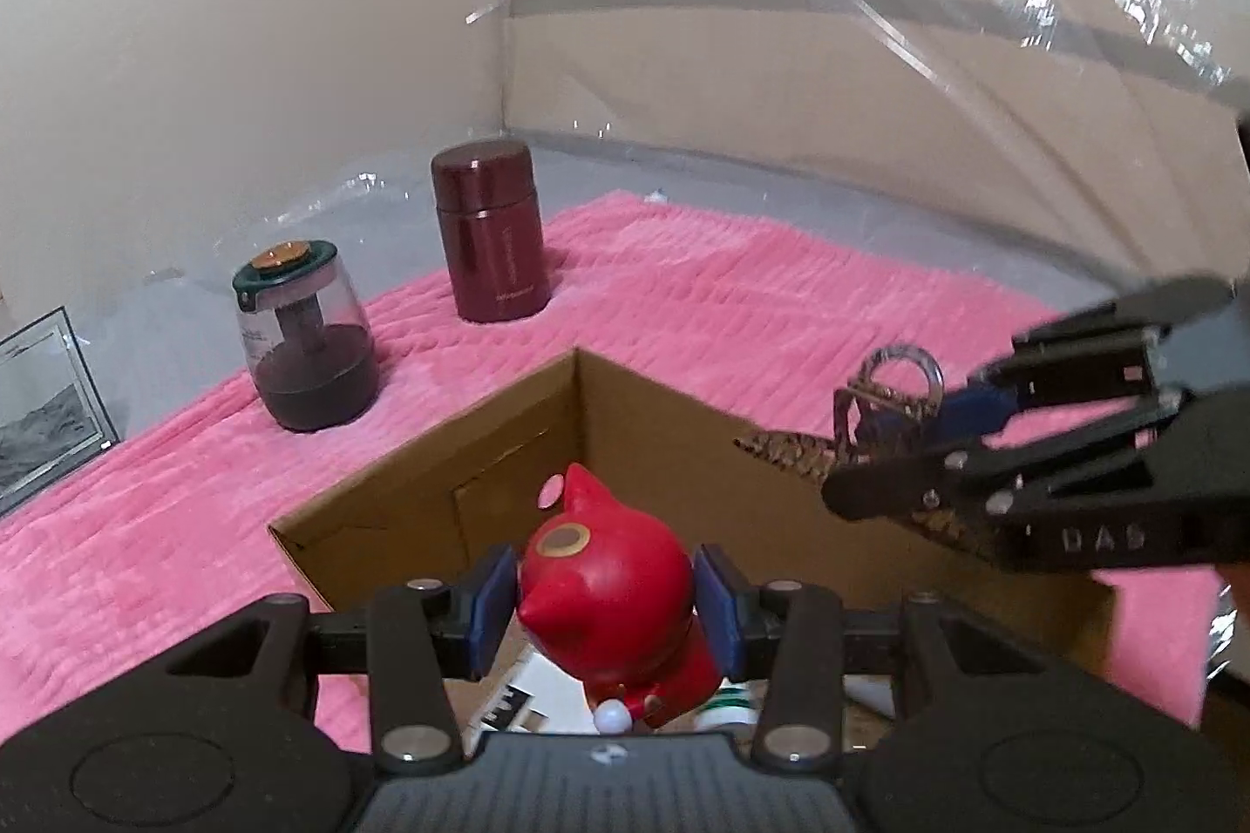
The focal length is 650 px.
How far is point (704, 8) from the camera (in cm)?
105.0
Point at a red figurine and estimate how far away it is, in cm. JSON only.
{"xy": [607, 575], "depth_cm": 13.0}
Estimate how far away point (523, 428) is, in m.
0.376
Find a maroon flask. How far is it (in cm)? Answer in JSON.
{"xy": [485, 193], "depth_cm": 64.6}
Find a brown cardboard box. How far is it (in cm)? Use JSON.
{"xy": [423, 512], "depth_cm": 33.8}
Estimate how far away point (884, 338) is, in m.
0.608
